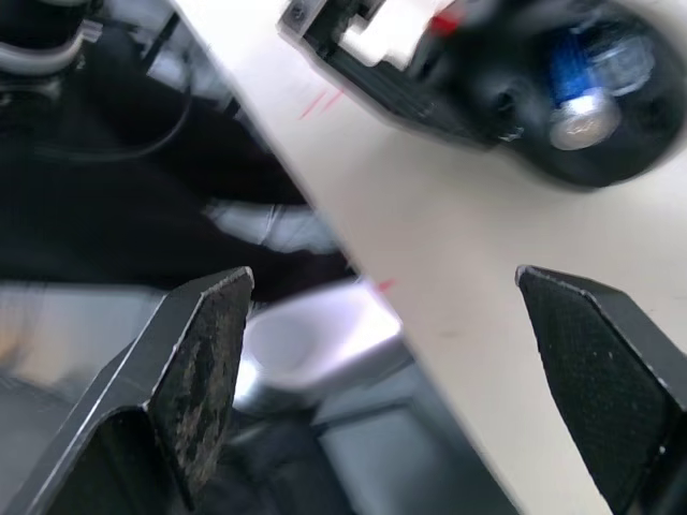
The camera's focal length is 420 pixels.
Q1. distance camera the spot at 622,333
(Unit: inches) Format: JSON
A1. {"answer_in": 2.5}

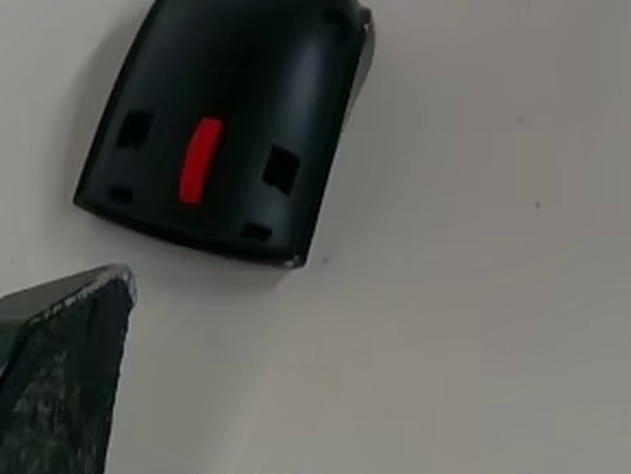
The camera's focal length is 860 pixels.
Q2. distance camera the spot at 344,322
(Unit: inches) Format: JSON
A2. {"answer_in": 8.3}

